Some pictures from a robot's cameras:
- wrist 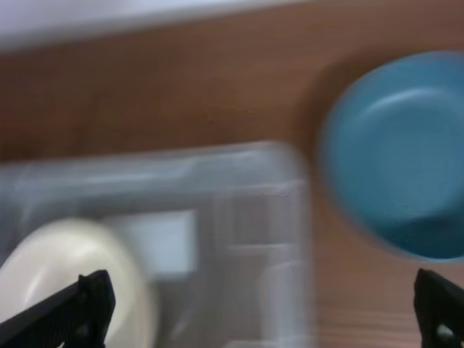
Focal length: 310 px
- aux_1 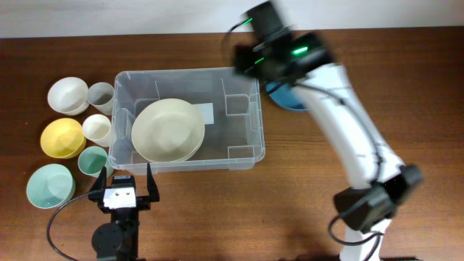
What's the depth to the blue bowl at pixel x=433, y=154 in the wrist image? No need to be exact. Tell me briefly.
Its depth is about 13 inches.

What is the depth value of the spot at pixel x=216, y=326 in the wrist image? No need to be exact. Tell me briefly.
Its depth is about 14 inches.

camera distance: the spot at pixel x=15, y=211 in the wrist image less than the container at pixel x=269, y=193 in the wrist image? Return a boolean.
False

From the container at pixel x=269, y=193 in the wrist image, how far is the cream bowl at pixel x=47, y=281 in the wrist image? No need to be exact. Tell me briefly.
The distance is about 12 inches.

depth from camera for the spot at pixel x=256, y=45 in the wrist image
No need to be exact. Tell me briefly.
16 inches or so.

